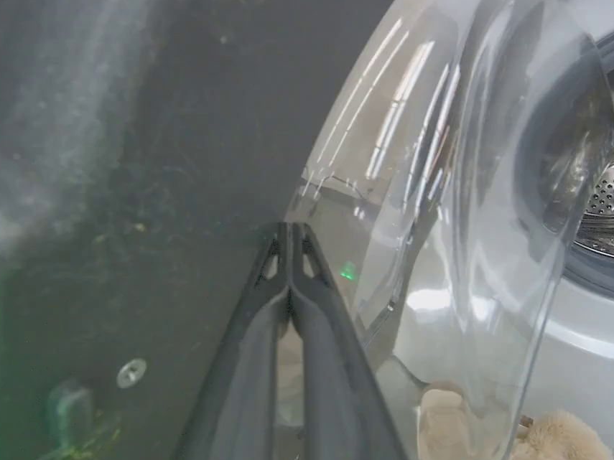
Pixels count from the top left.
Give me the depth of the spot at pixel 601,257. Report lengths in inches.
around 17.9 in

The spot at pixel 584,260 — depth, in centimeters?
around 45.1 cm

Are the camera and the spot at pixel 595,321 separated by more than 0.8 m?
no

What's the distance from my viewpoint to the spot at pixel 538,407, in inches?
around 22.1 in

